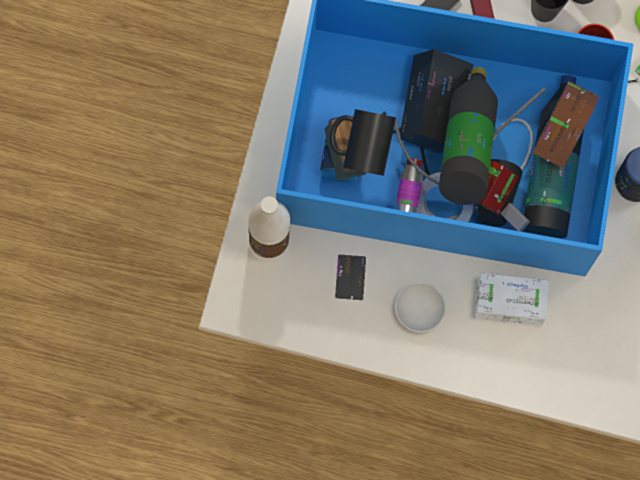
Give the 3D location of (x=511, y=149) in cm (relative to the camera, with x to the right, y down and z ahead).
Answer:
(36.9, -17.4, 432.2)

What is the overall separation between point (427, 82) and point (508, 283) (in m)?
0.409

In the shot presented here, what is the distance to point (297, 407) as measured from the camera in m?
5.125

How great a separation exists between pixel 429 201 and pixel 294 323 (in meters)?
0.351

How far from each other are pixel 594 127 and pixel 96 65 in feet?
4.744

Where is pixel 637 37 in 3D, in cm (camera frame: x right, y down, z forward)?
(62.1, -39.6, 438.4)

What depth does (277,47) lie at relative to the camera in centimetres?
436.1

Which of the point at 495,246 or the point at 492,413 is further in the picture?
the point at 492,413

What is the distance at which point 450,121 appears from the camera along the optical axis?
4.162 meters

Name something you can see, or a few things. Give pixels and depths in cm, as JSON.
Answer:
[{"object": "card", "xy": [350, 277], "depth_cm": 425.9}, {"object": "box", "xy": [511, 299], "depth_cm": 419.3}]

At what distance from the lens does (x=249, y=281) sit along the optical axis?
4.253 meters

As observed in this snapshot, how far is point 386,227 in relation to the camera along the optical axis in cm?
417.3

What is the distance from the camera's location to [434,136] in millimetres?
4229

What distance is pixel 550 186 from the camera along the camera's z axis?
421.6cm

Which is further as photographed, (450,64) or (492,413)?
(492,413)

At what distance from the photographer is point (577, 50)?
4216 mm

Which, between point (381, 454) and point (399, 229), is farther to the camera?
point (381, 454)

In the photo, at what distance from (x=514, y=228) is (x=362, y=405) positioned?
3.195 feet
